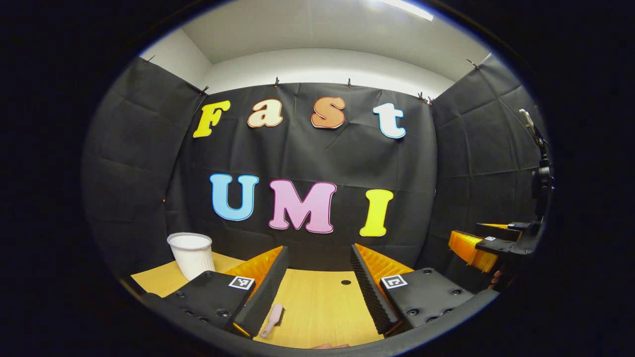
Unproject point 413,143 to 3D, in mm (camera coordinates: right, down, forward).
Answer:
(570, -252, 782)

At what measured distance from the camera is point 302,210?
786 mm

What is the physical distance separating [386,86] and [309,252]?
134.9 centimetres

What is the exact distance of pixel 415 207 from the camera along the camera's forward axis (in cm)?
74.3

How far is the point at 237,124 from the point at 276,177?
0.491 meters

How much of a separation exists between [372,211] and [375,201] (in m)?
0.066

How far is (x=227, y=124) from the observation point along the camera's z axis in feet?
2.849

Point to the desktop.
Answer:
(317,307)

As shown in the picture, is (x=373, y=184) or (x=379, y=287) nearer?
(x=379, y=287)

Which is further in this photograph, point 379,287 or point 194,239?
point 194,239

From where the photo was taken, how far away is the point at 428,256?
645mm

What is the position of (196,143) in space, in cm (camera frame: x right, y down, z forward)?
(-85.9, -30.5, 86.1)

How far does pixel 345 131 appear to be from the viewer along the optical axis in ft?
2.700

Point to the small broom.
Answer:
(273, 320)

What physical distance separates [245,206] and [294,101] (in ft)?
2.541

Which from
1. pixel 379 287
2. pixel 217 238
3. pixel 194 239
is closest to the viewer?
pixel 379 287

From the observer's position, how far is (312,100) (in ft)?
2.863

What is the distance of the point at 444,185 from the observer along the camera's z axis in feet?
2.217

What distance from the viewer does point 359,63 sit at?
0.956 meters
